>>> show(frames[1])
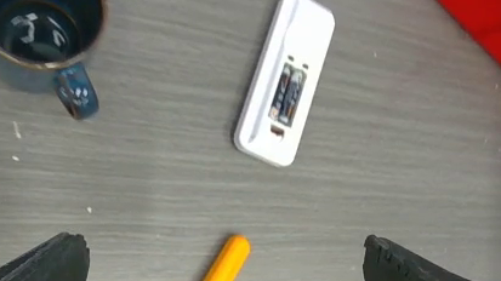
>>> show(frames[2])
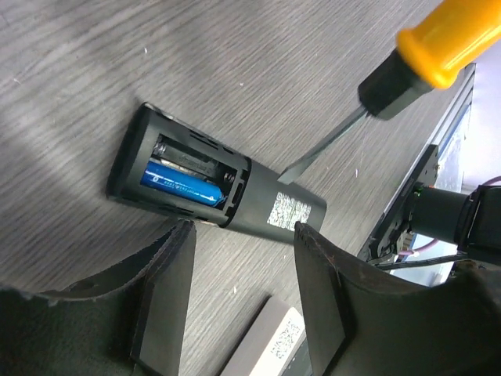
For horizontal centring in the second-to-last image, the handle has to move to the right.
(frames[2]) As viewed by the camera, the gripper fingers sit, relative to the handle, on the left.
